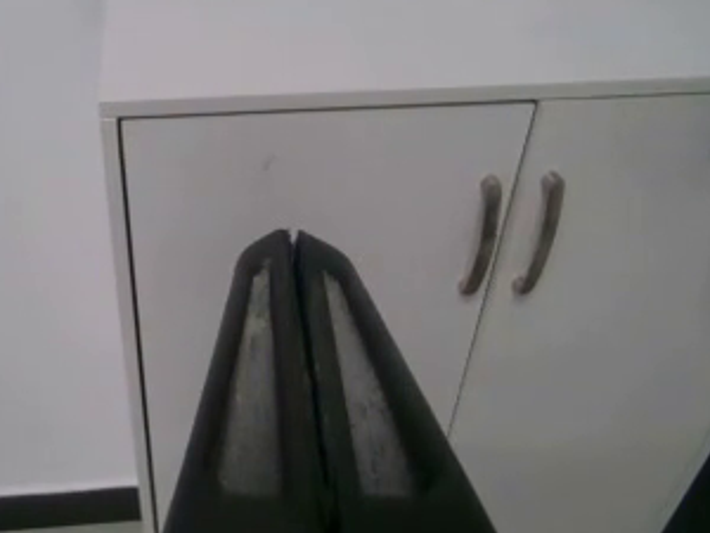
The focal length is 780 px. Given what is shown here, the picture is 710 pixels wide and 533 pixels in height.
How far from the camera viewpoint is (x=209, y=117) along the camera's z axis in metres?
0.431

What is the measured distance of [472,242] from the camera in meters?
0.548

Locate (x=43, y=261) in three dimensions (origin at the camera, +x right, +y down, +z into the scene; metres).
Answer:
(-0.333, -0.006, 0.801)

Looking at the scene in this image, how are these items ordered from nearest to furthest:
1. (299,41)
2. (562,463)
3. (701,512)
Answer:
(299,41) < (562,463) < (701,512)

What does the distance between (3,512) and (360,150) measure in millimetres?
835

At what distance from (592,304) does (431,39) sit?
23.3cm

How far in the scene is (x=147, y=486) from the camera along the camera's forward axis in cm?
60.9

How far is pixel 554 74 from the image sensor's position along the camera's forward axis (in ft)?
1.600

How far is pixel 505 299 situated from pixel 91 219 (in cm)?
43.0

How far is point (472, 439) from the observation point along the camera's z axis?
68.3 cm

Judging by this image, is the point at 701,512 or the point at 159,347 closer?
the point at 159,347

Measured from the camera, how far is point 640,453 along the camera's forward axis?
0.749m

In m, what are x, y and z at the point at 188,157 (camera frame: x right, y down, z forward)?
(-0.096, -0.062, 0.442)

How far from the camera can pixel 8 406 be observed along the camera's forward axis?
3.000 feet

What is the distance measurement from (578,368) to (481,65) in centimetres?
27.8

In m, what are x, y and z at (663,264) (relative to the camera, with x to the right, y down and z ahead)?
(0.218, -0.001, 0.603)

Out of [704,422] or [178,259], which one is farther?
[704,422]

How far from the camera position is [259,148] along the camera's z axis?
1.488ft

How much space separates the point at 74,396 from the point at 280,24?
597mm

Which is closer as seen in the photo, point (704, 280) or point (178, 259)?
point (178, 259)

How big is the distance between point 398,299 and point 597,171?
0.152 metres

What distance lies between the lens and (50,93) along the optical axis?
696mm

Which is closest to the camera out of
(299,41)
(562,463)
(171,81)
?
(171,81)
